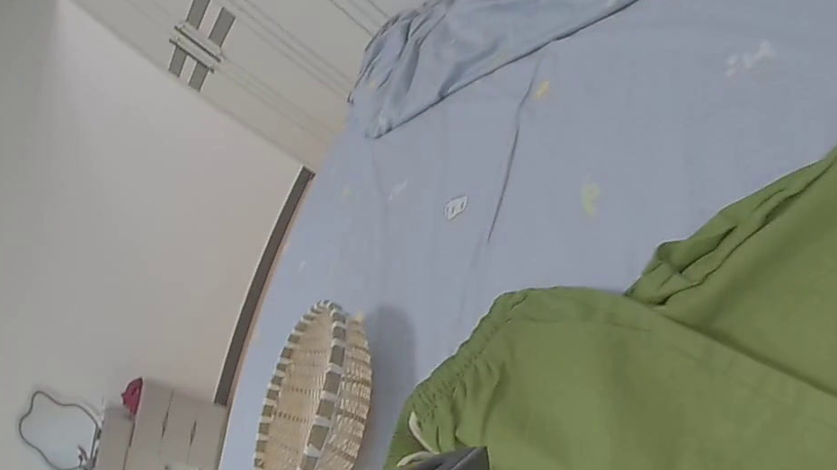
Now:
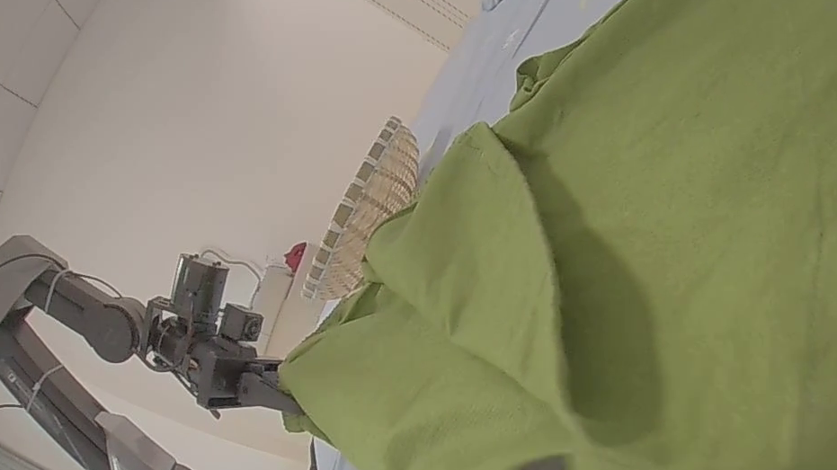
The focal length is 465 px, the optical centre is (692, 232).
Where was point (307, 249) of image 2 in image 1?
[146, 387]
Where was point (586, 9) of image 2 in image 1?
[599, 221]
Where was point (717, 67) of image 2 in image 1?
out of view
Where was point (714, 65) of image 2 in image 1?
out of view
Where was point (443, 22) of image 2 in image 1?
[288, 125]
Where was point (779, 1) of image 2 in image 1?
out of view
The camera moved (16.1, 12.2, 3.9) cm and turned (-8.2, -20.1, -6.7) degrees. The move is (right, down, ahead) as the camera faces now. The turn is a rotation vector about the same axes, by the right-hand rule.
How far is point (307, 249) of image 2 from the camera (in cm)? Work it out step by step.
Same point in image 1: (146, 387)
Lens distortion: too large to triangulate
Depth ≈ 238.8 cm
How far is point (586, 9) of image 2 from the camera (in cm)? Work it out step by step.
Same point in image 1: (599, 221)
Lens distortion: too large to triangulate
Depth ≈ 37.5 cm
